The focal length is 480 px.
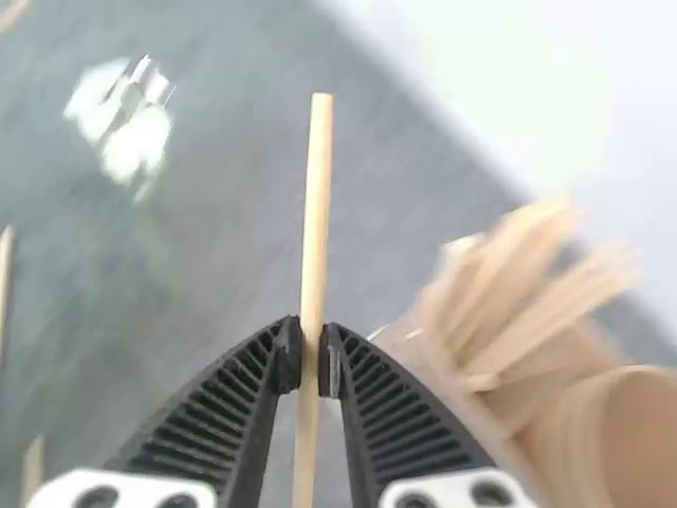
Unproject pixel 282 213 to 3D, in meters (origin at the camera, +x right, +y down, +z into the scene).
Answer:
(-0.053, -0.033, 0.381)

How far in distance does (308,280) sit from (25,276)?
0.269m

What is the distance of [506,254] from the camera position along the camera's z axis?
21.4 centimetres

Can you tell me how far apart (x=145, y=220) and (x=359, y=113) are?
212mm

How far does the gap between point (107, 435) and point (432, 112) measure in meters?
0.380

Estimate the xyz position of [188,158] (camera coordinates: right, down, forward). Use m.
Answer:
(-0.126, -0.075, 0.374)

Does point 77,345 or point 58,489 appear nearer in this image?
point 58,489

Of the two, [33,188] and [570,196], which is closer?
[33,188]

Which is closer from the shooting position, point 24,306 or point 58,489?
point 58,489

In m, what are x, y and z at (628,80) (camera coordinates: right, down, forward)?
(0.200, -0.124, 0.343)

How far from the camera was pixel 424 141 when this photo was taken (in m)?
0.452

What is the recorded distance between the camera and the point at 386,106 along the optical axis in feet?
1.490

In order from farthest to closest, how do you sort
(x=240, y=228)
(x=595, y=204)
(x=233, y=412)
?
(x=595, y=204), (x=240, y=228), (x=233, y=412)

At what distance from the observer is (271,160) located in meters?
0.396

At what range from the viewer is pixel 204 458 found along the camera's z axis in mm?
81

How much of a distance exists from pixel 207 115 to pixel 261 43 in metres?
0.097

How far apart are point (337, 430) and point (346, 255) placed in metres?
0.132

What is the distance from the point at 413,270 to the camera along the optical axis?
0.396m

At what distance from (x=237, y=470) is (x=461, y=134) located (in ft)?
1.429

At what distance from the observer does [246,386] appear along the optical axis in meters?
0.105

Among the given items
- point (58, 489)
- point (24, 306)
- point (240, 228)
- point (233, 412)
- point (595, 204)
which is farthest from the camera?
point (595, 204)

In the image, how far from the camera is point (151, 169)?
1.185 feet

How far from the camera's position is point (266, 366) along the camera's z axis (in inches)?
4.34
